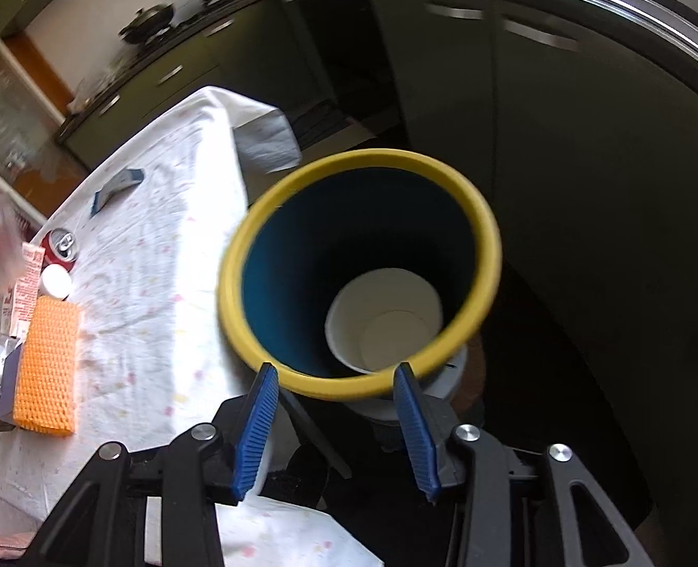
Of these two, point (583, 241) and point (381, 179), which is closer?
point (381, 179)

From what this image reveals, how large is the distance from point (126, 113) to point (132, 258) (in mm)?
1460

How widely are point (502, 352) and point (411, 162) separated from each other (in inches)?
25.61

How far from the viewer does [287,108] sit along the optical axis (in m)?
1.49

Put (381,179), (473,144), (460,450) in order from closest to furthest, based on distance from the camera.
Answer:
(460,450), (381,179), (473,144)

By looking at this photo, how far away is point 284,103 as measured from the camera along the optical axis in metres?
1.46

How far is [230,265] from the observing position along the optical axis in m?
0.27

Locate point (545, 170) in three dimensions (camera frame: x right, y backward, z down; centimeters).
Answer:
(35.0, -46.5, -20.1)

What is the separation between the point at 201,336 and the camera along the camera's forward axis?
0.21 m

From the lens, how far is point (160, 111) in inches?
47.38

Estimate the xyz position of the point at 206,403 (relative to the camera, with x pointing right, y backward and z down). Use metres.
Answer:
(-0.095, -0.189, 0.080)

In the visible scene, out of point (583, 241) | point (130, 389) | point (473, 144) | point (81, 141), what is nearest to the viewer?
point (130, 389)

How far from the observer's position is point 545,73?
324mm

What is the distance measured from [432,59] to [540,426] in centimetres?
88.1

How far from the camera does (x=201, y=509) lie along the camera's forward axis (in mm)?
48

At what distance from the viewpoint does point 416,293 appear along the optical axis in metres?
0.36

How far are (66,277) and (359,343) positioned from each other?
1.237ft

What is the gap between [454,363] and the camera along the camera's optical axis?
0.41 metres

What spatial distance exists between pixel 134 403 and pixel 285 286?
0.20 metres

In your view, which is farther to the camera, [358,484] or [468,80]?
[358,484]

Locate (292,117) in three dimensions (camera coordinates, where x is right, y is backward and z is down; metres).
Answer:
(-0.297, -1.552, -0.903)

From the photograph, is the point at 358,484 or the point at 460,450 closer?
the point at 460,450

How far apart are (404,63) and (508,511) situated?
86.6cm
